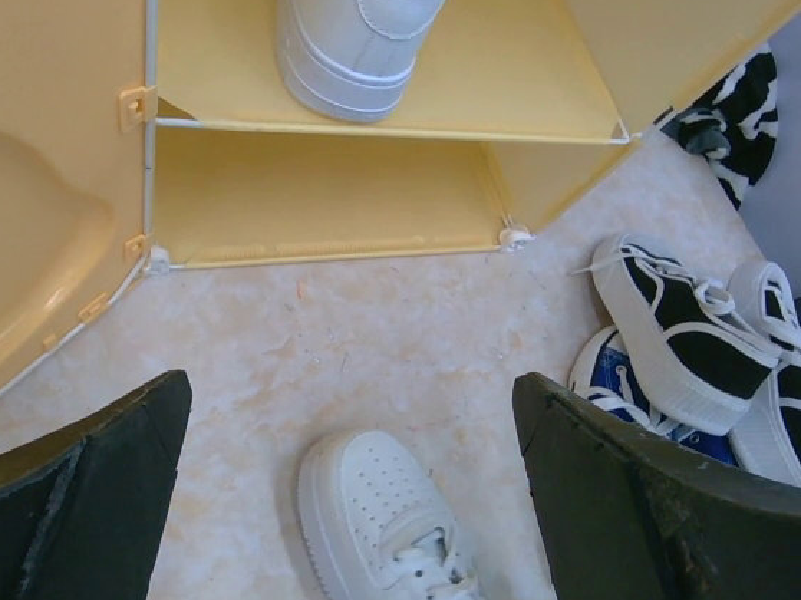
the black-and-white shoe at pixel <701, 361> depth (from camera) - 0.414 m
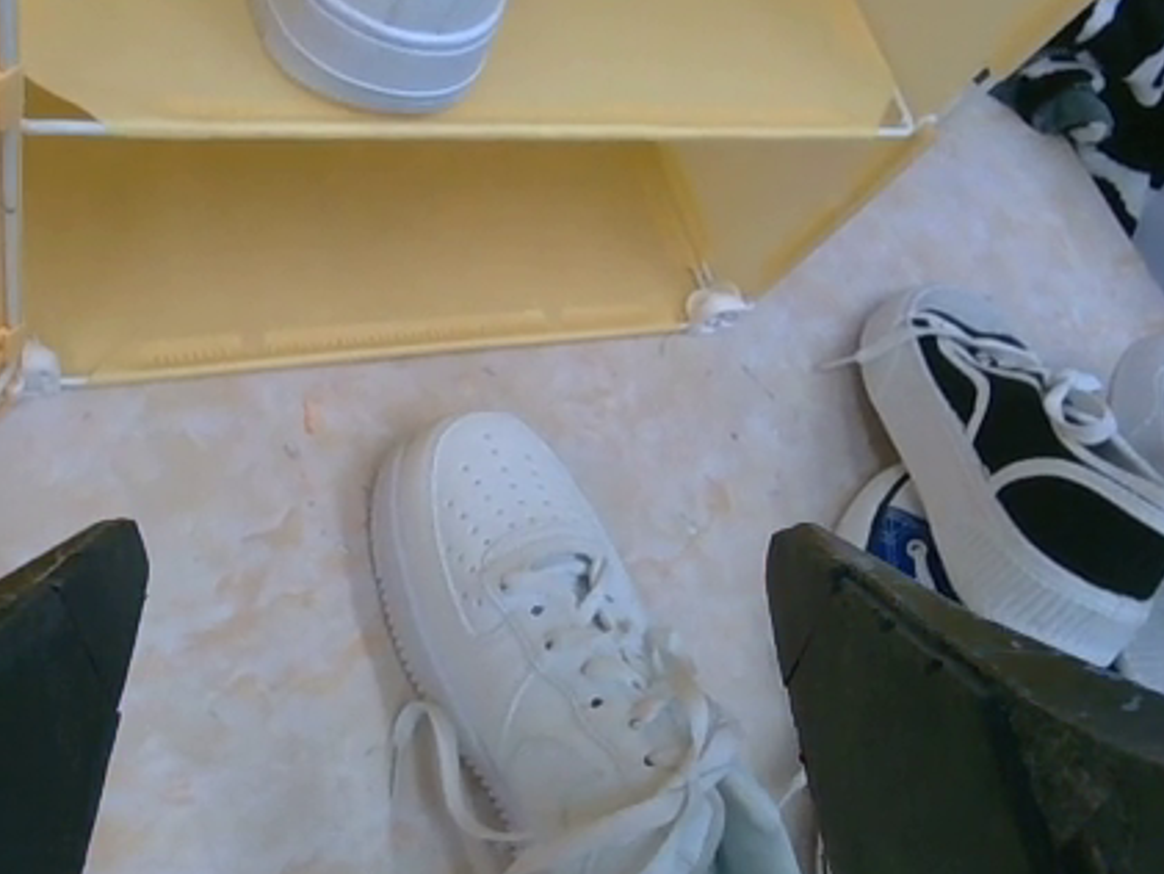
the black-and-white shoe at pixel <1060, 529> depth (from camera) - 0.429 m
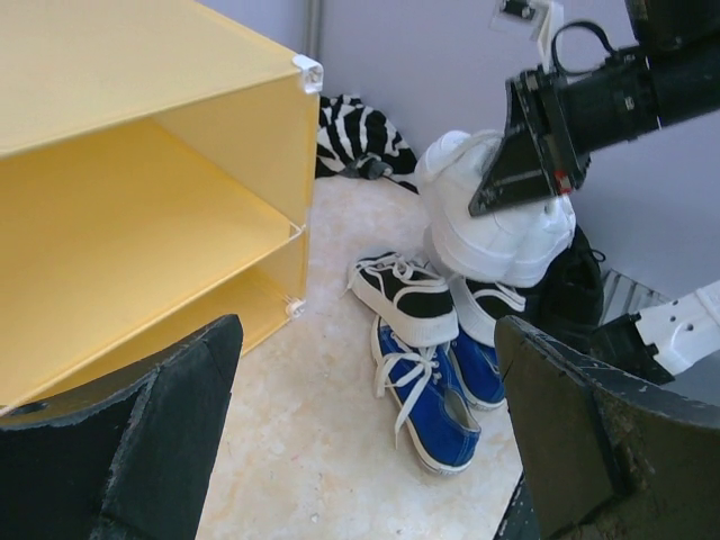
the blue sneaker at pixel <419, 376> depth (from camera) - 0.542 m
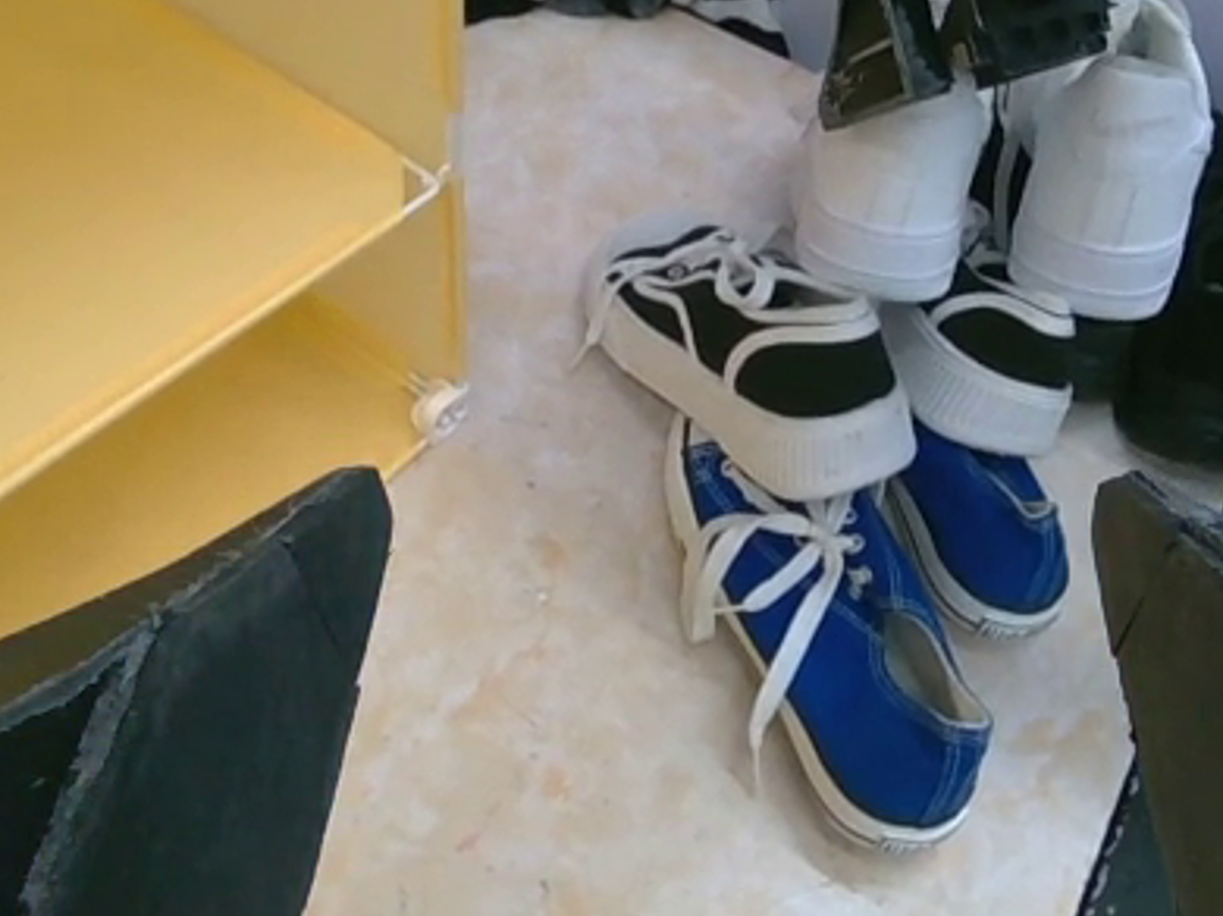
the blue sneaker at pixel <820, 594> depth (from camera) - 0.520 m
